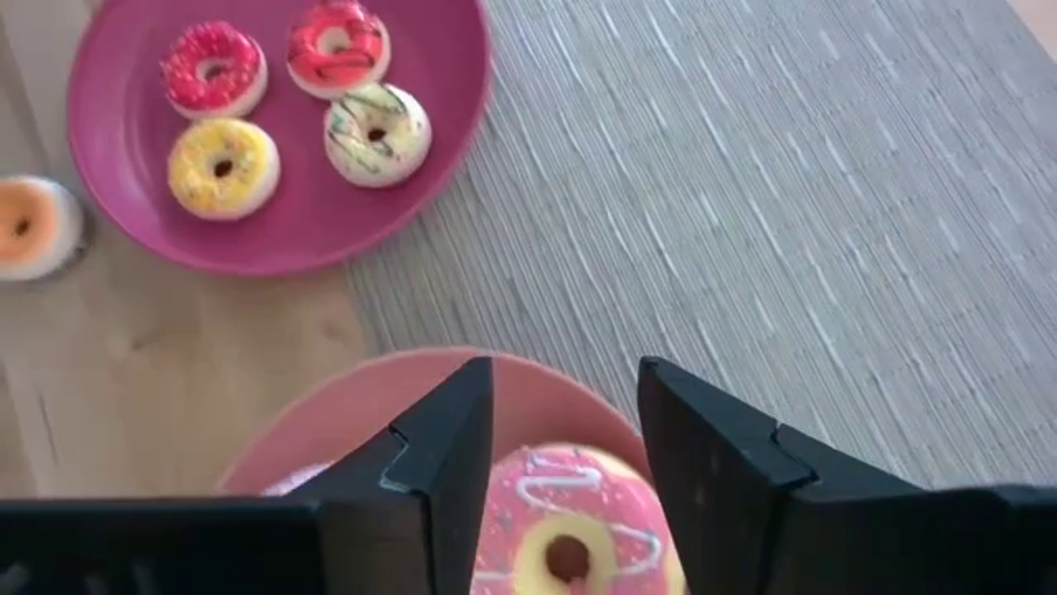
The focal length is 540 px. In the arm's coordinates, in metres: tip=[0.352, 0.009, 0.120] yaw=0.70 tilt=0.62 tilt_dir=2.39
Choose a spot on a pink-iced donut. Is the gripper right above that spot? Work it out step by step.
Pink-iced donut: at (568, 537)
Where the gripper would land: (577, 413)
Gap right in the picture ~ -0.004 m
Gap up in the picture ~ -0.045 m
Picture right, in the arm's axes = (cos(yaw), sin(yaw)) = (cos(0.70), sin(0.70)) = (0.765, 0.644)
Picture up, in the arm's axes = (-sin(yaw), cos(yaw)) = (-0.644, 0.765)
Move = gap right * picture right + gap up * picture up = -0.004 * (0.765, 0.644) + (-0.045) * (-0.644, 0.765) = (0.026, -0.037) m
New position = tip + move = (0.352, 0.009) + (0.026, -0.037) = (0.378, -0.028) m
Length of the move = sqrt(0.026**2 + (-0.037)**2) = 0.045 m
Lined up (within 0.02 m)? 0.045 >= 0.02, so no
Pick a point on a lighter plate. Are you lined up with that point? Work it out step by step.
Lighter plate: at (357, 412)
Where the gripper would land: (577, 413)
Gap right in the picture ~ -0.087 m
Gap up in the picture ~ 0.000 m
Picture right, in the arm's axes = (cos(yaw), sin(yaw)) = (cos(0.70), sin(0.70)) = (0.765, 0.644)
Picture up, in the arm's axes = (-sin(yaw), cos(yaw)) = (-0.644, 0.765)
Move = gap right * picture right + gap up * picture up = -0.087 * (0.765, 0.644) + 0.000 * (-0.644, 0.765) = (-0.067, -0.056) m
New position = tip + move = (0.352, 0.009) + (-0.067, -0.056) = (0.285, -0.047) m
Length of the move = sqrt((-0.067)**2 + (-0.056)**2) = 0.087 m
Lined up (within 0.02 m)? 0.087 >= 0.02, so no
